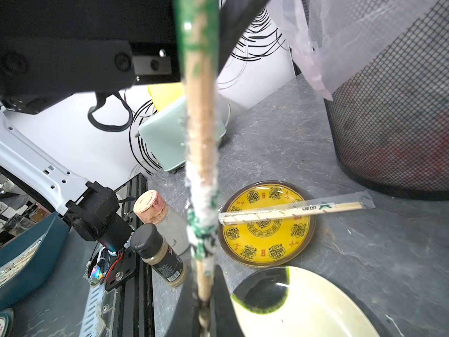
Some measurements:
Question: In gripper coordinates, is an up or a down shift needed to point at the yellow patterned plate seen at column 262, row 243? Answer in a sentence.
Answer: To aim directly at the yellow patterned plate seen at column 262, row 243, the end effector must shift, in its own frame, down.

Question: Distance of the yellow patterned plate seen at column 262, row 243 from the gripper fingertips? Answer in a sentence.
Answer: Distance from the claw tips to the yellow patterned plate is estimated at 210mm.

